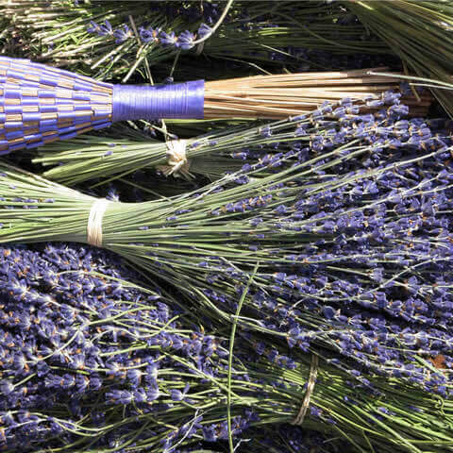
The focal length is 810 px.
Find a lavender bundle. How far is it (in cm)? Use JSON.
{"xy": [214, 144], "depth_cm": 58.6}
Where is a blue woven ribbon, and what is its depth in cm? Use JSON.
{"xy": [159, 101], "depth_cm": 57.8}
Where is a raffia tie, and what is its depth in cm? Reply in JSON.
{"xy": [308, 392], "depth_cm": 57.9}
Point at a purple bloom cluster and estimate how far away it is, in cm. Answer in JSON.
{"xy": [150, 35], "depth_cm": 56.9}
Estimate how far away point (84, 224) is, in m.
0.587
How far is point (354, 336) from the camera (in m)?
0.555
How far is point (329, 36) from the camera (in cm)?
60.0
